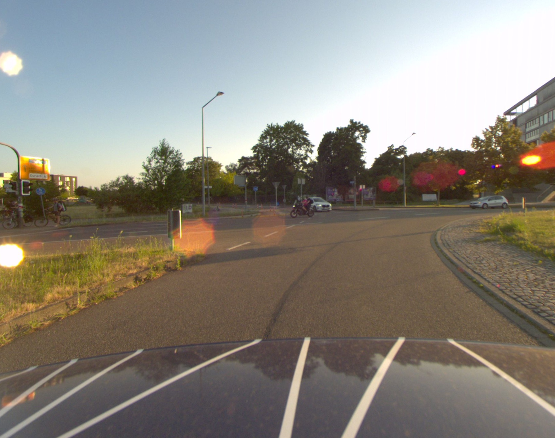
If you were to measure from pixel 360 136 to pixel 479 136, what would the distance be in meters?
18.3

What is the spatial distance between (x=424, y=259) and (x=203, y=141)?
71.2 feet

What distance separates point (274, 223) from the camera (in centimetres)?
1844

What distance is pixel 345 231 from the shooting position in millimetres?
12677

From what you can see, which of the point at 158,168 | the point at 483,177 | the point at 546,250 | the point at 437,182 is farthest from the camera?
the point at 437,182

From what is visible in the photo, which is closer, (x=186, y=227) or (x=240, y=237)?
(x=240, y=237)

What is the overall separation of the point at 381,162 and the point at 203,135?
174 feet

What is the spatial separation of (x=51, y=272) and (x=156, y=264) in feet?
6.15

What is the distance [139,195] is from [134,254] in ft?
78.9

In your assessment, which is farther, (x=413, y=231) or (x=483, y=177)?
(x=483, y=177)

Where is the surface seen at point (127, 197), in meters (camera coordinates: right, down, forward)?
(-13.71, -2.13, 27.58)

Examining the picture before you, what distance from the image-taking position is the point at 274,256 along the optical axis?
8.05m

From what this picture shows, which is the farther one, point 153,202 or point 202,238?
point 153,202

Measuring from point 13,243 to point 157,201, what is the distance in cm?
1681

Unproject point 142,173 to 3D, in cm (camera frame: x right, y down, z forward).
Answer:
(-1354, -470, 2994)

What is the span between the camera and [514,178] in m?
34.9

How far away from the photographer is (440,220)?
52.3ft

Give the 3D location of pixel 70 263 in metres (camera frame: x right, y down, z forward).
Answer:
(-4.79, 1.02, 7.25)

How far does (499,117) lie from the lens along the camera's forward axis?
37.3 m

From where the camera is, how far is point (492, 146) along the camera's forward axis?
37572mm

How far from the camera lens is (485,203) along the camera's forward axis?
28.7 meters

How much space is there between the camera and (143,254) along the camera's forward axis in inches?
279

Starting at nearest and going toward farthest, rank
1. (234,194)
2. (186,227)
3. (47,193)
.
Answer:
(186,227) → (47,193) → (234,194)
